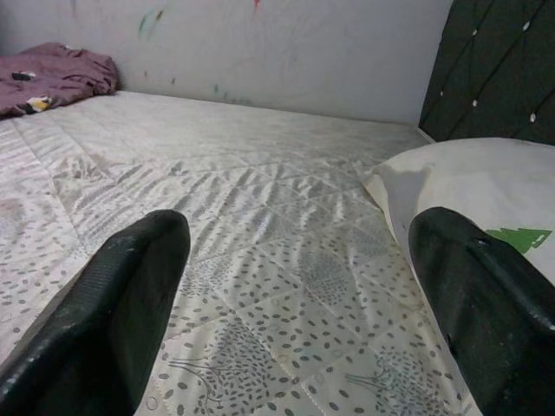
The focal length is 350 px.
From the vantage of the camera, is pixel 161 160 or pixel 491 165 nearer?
pixel 491 165

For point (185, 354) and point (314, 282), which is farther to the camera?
point (314, 282)

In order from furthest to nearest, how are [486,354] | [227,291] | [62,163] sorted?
1. [62,163]
2. [227,291]
3. [486,354]

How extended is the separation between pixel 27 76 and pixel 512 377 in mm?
1547

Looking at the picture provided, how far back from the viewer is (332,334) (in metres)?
0.36

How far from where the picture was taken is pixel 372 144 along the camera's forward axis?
1092 mm

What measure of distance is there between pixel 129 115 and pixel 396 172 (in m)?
0.86

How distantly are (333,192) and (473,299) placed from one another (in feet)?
2.12

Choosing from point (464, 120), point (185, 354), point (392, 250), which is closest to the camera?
point (185, 354)

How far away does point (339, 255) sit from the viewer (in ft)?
1.67

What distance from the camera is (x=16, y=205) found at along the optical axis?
53.1 centimetres

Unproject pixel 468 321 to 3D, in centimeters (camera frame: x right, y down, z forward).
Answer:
(4.0, 2.4, 7.5)

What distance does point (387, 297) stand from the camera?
43.6 cm

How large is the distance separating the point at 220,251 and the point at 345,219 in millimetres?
242

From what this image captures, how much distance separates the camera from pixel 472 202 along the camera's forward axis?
37.4cm

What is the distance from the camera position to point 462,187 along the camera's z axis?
0.41 meters

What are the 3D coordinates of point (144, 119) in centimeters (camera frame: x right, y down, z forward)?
(-41.5, -27.0, 107.5)

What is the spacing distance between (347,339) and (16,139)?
0.85 meters

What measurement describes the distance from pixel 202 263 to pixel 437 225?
38.4 cm

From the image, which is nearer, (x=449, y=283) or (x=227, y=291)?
(x=449, y=283)

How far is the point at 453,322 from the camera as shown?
0.264 ft

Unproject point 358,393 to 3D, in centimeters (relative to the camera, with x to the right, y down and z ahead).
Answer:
(6.7, 16.0, 30.4)

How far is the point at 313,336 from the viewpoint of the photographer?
0.36 meters
